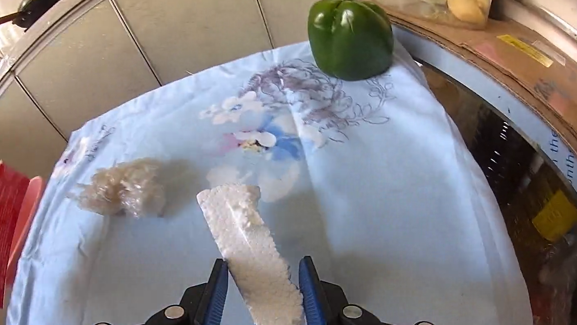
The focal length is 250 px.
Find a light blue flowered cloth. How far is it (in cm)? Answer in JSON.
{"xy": [369, 180], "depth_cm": 15.9}
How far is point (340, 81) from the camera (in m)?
0.228
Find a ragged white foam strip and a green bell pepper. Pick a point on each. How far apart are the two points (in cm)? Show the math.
Ragged white foam strip: pixel (258, 269), depth ≈ 11.6 cm
Green bell pepper: pixel (349, 32), depth ≈ 17.2 cm
Offset across the image ≈ 19.2 cm
Depth offset = 17.2 - 11.6 = 5.6 cm
Distance = √(offset across the image² + depth offset²) = √(19.2² + 5.6²) = 20.0 cm
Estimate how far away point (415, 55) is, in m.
0.237
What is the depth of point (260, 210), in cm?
17.1
